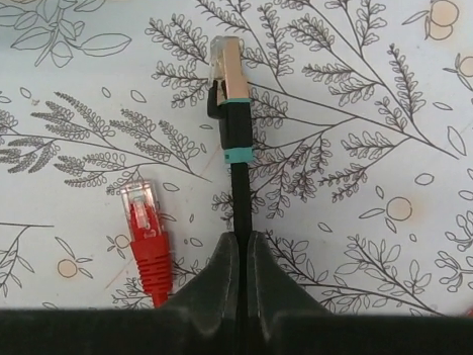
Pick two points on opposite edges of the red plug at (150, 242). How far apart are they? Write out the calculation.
True size ≈ 1.4 cm
Edge pixels: (132, 247), (168, 239)
Size in the image = √((168 − 132)² + (247 − 239)²) = 37 px
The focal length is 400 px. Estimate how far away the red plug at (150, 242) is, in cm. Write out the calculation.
Depth = focal length × true size ÷ size in the image = 400 × 1.4 ÷ 37 = 15.1 cm
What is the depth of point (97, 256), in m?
0.162
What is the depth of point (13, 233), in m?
0.166
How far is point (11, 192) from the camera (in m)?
0.164
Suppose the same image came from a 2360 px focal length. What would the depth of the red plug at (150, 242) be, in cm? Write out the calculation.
Depth = focal length × true size ÷ size in the image = 2360 × 1.4 ÷ 37 = 89.3 cm
